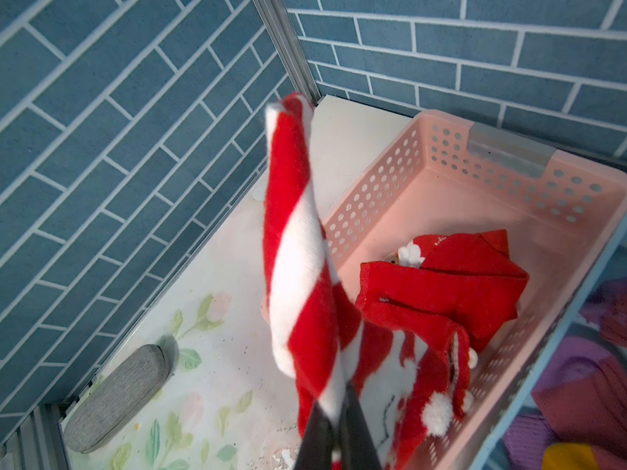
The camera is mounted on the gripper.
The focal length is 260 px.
Query: Find the real distance, not the image one, between the grey case located at (x=120, y=391) and the red-and-white striped sock located at (x=295, y=252). I need it in centimeters. Round it. Tell me briefly.
Result: Just about 44 cm.
Query: I'd like to know the distance between the point at (x=458, y=408) and the pink basket located at (x=479, y=163). I need it in centimeters. Round it. Tell me briefly.
Result: Straight line: 24 cm.
Query: Tell me the distance between the camera and the point at (x=273, y=149). I need it in centimeters. Round it. Answer in a sentence.
Result: I'd say 8 cm.
Query: So how far is the point at (x=273, y=149) from the point at (x=101, y=60), in centimeters? Round it. Tell me briefly.
Result: Best guess: 40 cm.
Query: Which is at a greater distance from the camera, the grey case located at (x=120, y=391) or the red-and-white striped sock located at (x=295, y=252)? Answer in a sentence.
Result: The more distant is the grey case.
Query: How far away from the viewer does the point at (x=103, y=260) sit, in centimeters? Round it. Answer in a sentence.
Result: The camera is 44 cm from the point at (x=103, y=260).
